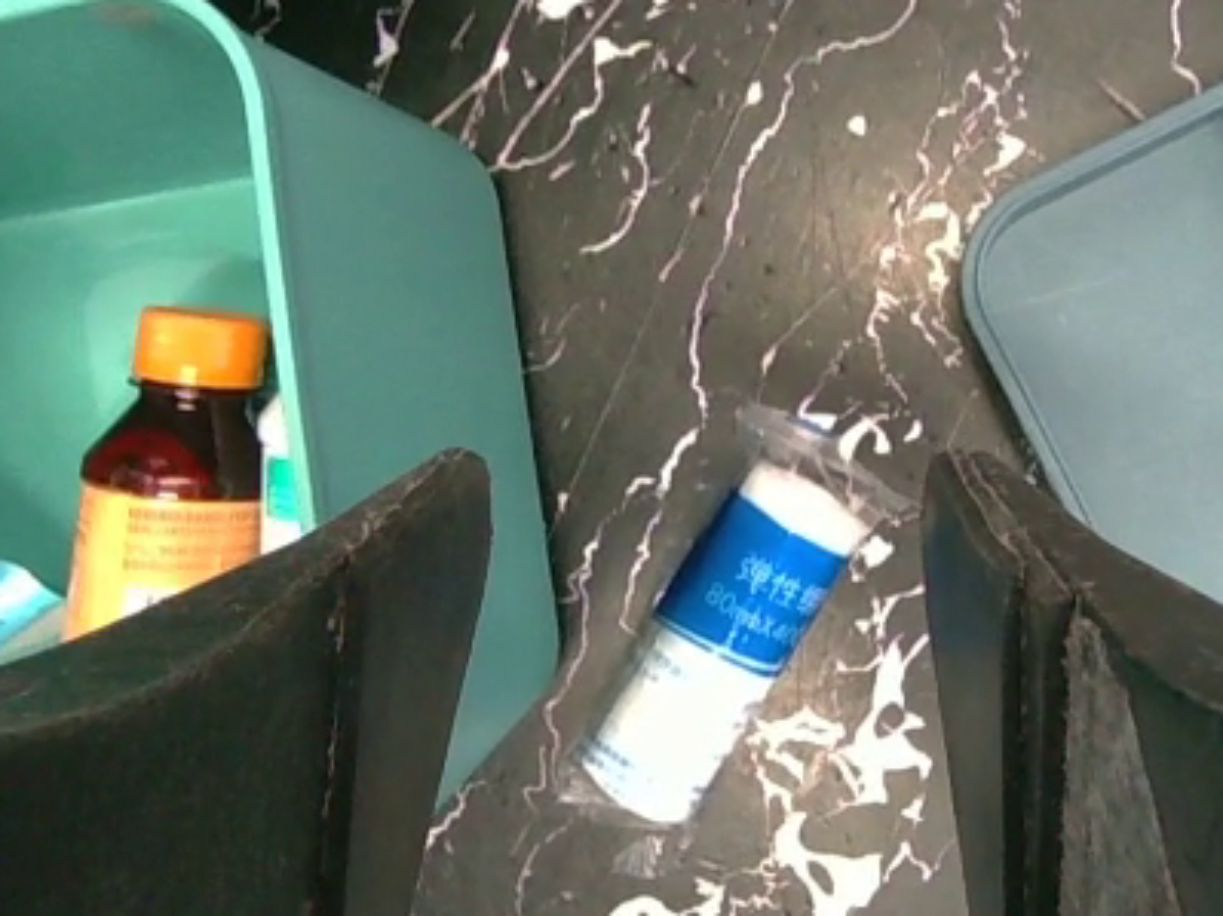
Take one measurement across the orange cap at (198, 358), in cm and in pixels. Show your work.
Real size ≈ 1.7 cm
Edge pixels: (196, 387), (203, 314)
Size in the image = √((203 - 196)² + (387 - 314)²) = 73 px
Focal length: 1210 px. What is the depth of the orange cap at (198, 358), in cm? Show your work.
Distance = focal length · real size / size in the image = 1210 · 1.7 / 73 = 28.2 cm
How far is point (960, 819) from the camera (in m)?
0.13
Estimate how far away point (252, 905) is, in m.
0.08
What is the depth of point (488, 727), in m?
0.24
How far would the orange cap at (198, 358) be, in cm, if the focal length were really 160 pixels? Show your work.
Distance = focal length · real size / size in the image = 160 · 1.7 / 73 = 3.7 cm
